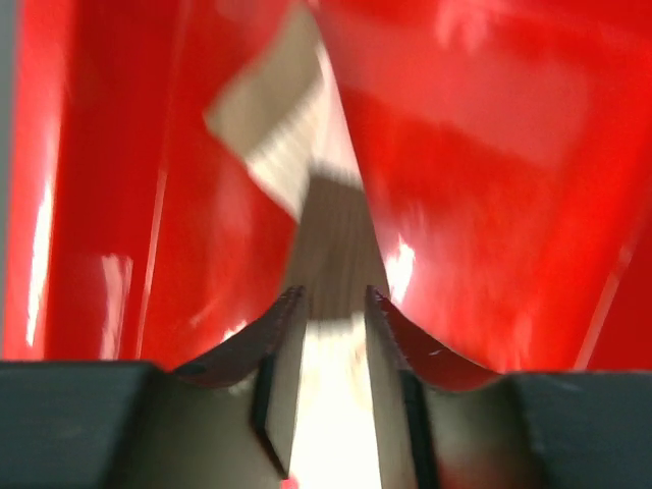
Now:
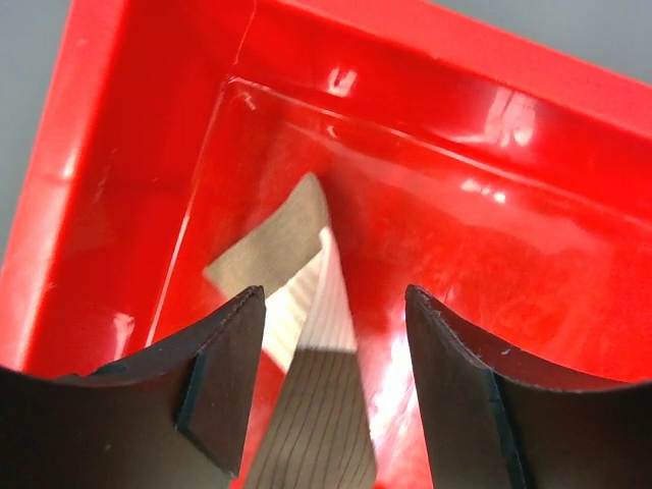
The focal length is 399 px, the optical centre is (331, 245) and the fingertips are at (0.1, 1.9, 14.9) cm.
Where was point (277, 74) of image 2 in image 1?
out of view
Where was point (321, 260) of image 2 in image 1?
[320, 96]
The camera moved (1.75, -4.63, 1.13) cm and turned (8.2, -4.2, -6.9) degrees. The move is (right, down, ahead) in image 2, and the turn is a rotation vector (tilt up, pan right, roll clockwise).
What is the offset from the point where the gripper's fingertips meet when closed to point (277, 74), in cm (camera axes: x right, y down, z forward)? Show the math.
In image 1: out of view, so can't triangulate
Depth: about 15.4 cm
Right of the camera = (x - centre x) * depth / focal length = (277 - 331) * 15.4 / 399 = -2.1 cm
Down from the camera = (y - centre y) * depth / focal length = (74 - 245) * 15.4 / 399 = -6.6 cm
Offset = (right, down, depth) - fingertips = (-2.1, -6.6, 15.4) - (0.1, 1.9, 14.9) = (-2.2, -8.5, 0.5) cm
Between the fingers? no
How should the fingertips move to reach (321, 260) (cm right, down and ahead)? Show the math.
In image 1: (320, 96)
Lens distortion: small
Without the rotation = (320, 96) rotated by (-8.2, 4.2, 6.9) degrees = (363, 159)
Parallax in y = 159 - 260 = -101 px
Pixels from centre = 159 - 245 = -86 px
Depth = (focal length * move down - pixels from centre * move ahead) / parallax = (399 * (-4.63) - (-86) * 1.13) / (-101) = (-1847.37 - (-97.18)) / (-101) = -1750.19 / (-101) = 17.3 cm
Right of the camera = (x - centre x) * depth / focal length = (321 - 331) * 17.3 / 399 = -0.4 cm
Down from the camera = (y - centre y) * depth / focal length = (260 - 245) * 17.3 / 399 = 0.7 cm
Offset = (right, down, depth) - fingertips = (-0.4, 0.7, 17.3) - (0.1, 1.9, 14.9) = (-0.5, -1.2, 2.4) cm
Between the fingers? no
